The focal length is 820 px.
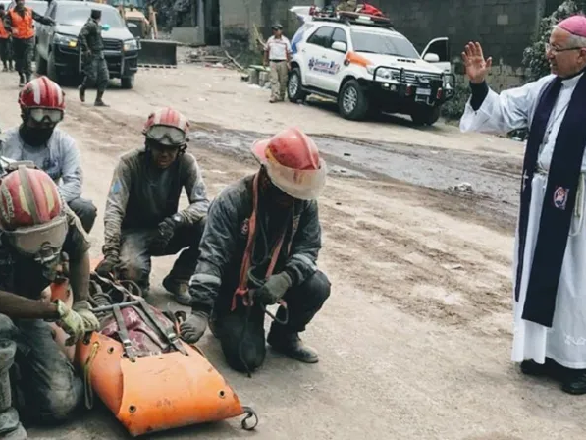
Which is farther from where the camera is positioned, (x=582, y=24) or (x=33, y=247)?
(x=582, y=24)

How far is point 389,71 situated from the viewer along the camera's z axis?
1605cm

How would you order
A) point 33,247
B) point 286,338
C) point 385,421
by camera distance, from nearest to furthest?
point 33,247 < point 385,421 < point 286,338

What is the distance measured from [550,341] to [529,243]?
58 centimetres

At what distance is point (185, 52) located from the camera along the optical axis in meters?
33.4

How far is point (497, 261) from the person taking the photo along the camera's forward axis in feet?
23.7

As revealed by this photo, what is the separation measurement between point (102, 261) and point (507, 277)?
11.1 feet

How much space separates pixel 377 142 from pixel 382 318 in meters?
8.81

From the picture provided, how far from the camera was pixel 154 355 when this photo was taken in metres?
3.94

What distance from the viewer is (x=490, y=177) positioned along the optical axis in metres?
11.8

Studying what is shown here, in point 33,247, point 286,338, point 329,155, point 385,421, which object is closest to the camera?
point 33,247

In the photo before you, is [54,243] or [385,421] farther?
[385,421]

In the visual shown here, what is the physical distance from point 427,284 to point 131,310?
285 centimetres

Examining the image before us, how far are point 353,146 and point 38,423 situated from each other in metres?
10.1

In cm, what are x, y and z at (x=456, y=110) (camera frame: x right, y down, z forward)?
(377, -252, 1888)

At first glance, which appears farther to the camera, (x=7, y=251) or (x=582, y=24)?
(x=582, y=24)

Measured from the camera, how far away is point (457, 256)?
7.30m

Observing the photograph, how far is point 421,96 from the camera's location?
16325 millimetres

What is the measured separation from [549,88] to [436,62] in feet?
47.4

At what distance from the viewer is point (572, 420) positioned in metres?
4.30

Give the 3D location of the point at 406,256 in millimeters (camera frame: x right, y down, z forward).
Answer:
(999, 323, 7197)

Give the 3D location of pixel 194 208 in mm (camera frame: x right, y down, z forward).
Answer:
(-662, -76, 5506)

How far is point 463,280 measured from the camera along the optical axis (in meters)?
6.62
